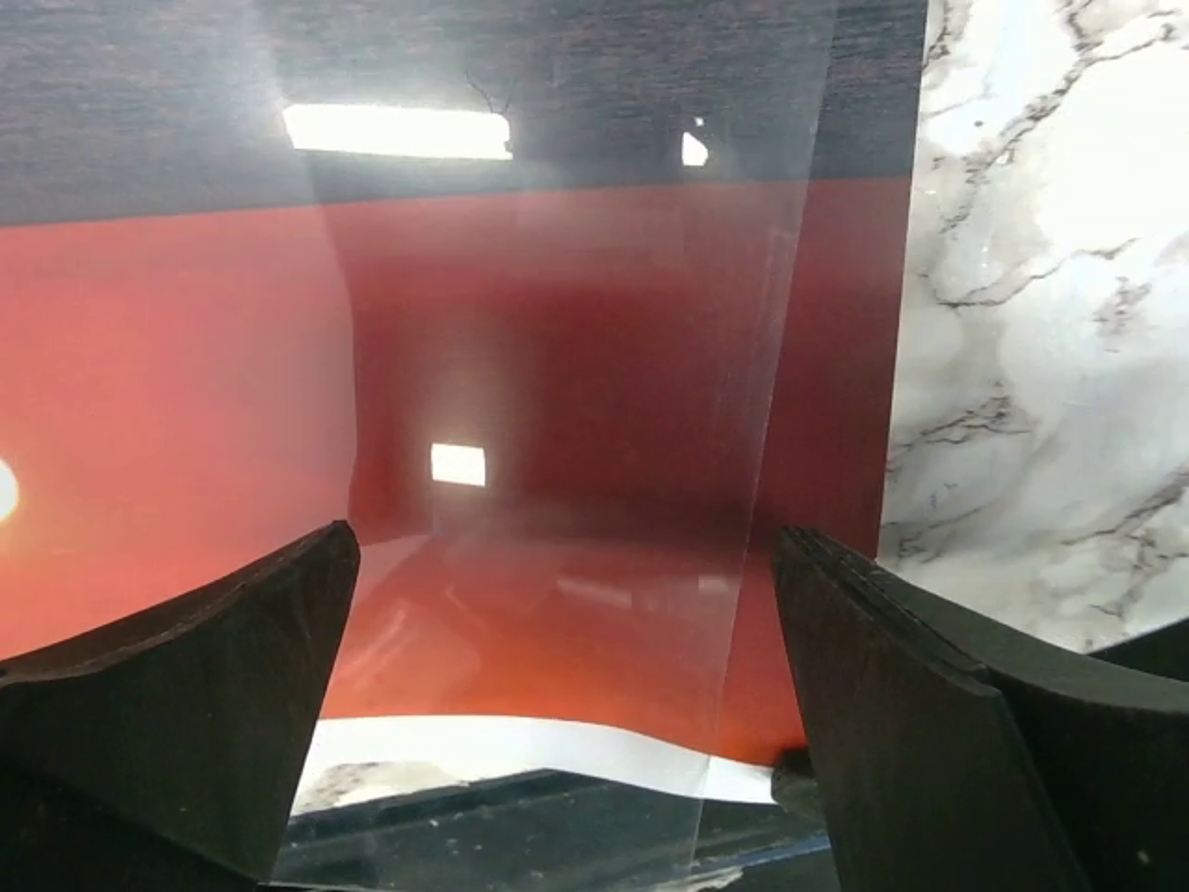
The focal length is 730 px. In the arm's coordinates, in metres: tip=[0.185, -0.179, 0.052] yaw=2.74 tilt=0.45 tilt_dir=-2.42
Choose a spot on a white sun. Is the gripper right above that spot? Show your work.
White sun: pixel (10, 491)
Where the gripper would land: (553, 497)
Offset right in the picture ~ -0.116 m
Offset up in the picture ~ 0.007 m
Picture right, in the arm's axes = (cos(yaw), sin(yaw)) = (cos(2.74), sin(2.74)) = (-0.920, 0.391)
Picture up, in the arm's axes = (-sin(yaw), cos(yaw)) = (-0.391, -0.920)
Move = offset right * picture right + offset up * picture up = -0.116 * (-0.920, 0.391) + 0.007 * (-0.391, -0.920) = (0.104, -0.052) m
New position = tip + move = (0.185, -0.179) + (0.104, -0.052) = (0.289, -0.231) m
Length of the move = sqrt(0.104**2 + (-0.052)**2) = 0.116 m
Lined up (within 0.02 m)? 0.116 >= 0.02, so no
